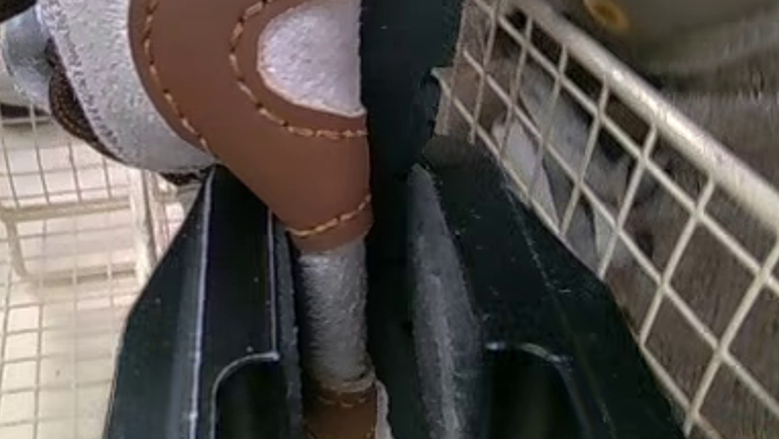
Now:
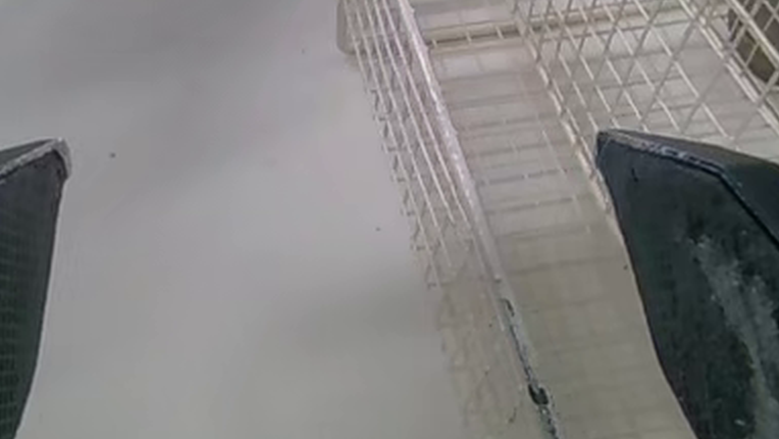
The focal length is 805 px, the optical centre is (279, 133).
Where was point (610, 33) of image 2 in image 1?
hidden
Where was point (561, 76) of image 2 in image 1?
hidden
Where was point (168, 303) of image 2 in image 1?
out of view
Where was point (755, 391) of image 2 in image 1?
on the gripper
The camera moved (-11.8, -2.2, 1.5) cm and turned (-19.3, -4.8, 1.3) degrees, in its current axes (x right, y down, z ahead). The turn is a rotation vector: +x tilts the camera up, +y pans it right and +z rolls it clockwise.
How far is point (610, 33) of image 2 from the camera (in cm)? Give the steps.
Match in image 1: hidden, so can't triangulate
Estimated depth ≈ 33.5 cm
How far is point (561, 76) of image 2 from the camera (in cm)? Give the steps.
Match in image 1: hidden, so can't triangulate
Estimated depth ≈ 32.7 cm
